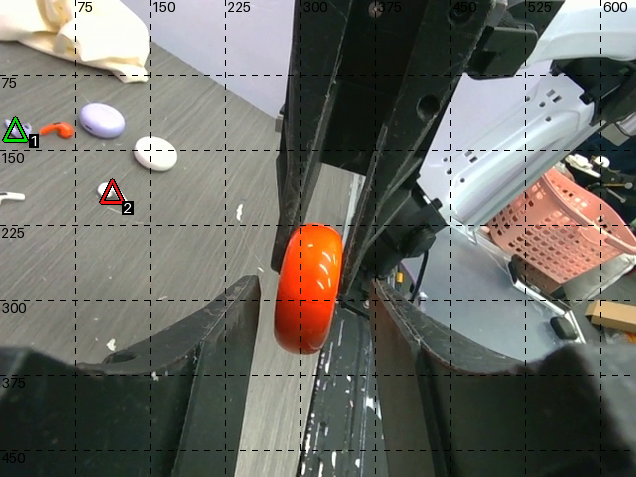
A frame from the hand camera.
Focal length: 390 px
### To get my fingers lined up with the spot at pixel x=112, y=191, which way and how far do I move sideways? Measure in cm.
21.9 to the left

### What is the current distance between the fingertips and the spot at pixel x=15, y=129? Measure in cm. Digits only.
42.7

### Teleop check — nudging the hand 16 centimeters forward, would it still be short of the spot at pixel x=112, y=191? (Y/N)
Y.

